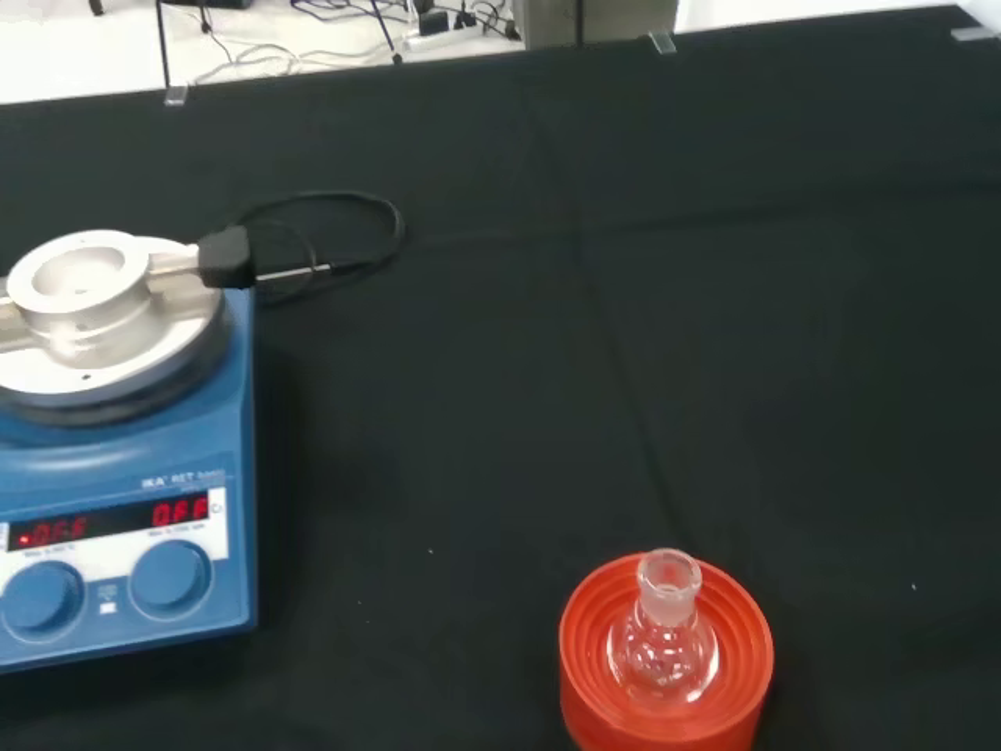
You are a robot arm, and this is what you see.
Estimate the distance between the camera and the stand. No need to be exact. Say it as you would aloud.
forty-two centimetres
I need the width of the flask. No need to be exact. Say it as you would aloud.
five centimetres
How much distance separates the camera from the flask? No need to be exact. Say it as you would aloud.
forty-two centimetres
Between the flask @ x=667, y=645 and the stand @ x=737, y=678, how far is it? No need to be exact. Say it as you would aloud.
four centimetres
